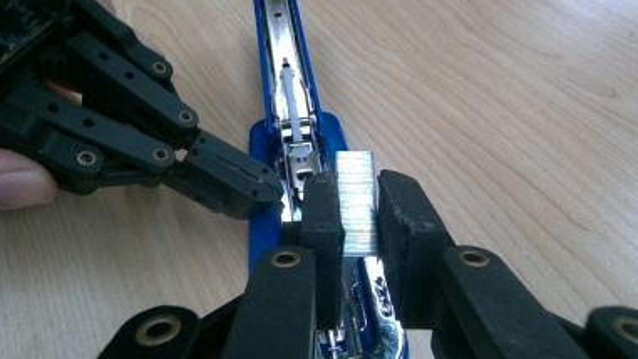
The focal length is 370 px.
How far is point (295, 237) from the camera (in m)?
0.081
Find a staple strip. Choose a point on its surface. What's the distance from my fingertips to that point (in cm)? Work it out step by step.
Where the fingertips would meet: at (357, 205), depth ~ 11.2 cm
Staple strip: at (355, 200), depth ~ 9.6 cm
Forward = object depth - fingertip depth = 9.6 - 11.2 = -1.6 cm
Right of the fingertips ~ -0.2 cm
Down from the fingertips ~ -0.2 cm
Total distance = sqrt(forward**2 + right**2 + down**2) = sqrt((-1.6)**2 + (-0.2)**2 + (-0.2)**2) = 1.6 cm
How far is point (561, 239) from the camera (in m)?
0.169
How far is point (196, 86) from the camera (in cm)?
22.4
